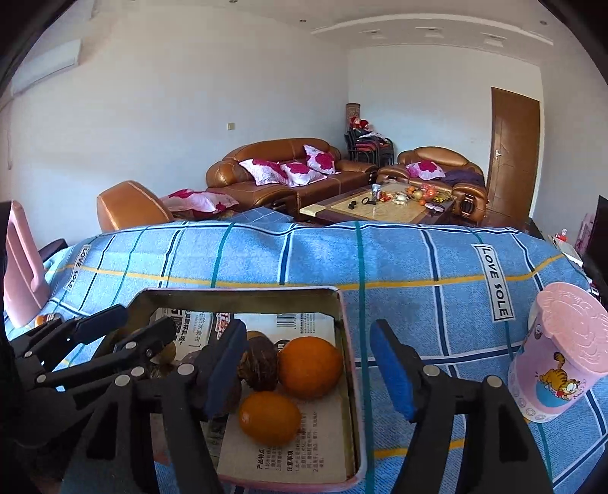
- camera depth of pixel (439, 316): 0.6 ft
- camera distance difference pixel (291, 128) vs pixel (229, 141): 1.9 ft
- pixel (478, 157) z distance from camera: 8.9 ft
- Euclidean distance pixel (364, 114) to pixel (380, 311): 14.7 ft
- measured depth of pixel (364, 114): 11.8 ft
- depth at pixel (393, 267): 0.7 ft
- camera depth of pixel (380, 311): 0.7 ft
